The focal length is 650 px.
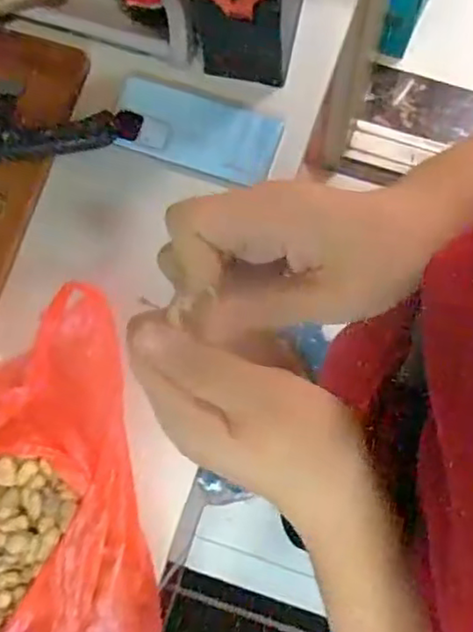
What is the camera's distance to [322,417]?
0.26 m

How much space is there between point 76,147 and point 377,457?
0.48 meters

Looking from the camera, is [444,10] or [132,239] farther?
[444,10]

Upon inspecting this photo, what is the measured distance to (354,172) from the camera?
1.41 meters

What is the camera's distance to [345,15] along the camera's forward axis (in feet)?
2.12

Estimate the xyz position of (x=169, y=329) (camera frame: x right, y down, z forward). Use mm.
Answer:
(-26, 5, 260)

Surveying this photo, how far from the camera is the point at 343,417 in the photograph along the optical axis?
265 mm

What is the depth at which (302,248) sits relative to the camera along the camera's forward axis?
0.26 metres

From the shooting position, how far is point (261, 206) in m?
0.26

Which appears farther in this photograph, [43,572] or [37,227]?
[37,227]

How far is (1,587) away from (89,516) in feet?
0.29

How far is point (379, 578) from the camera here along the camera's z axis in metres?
0.25

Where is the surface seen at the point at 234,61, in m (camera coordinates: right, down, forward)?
(-0.001, -0.247, 0.628)

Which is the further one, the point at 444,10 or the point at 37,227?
the point at 444,10

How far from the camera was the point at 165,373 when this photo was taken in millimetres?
261

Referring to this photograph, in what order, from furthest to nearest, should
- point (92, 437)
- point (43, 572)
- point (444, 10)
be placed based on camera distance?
1. point (444, 10)
2. point (92, 437)
3. point (43, 572)

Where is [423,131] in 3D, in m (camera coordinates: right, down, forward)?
(0.425, -0.419, 1.446)

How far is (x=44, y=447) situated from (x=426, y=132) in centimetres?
119.6

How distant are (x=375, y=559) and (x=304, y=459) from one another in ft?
0.15

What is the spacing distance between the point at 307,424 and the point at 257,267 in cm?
6.6

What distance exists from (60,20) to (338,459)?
576 mm

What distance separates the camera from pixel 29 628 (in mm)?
498

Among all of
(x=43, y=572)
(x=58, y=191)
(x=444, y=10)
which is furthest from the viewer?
(x=444, y=10)
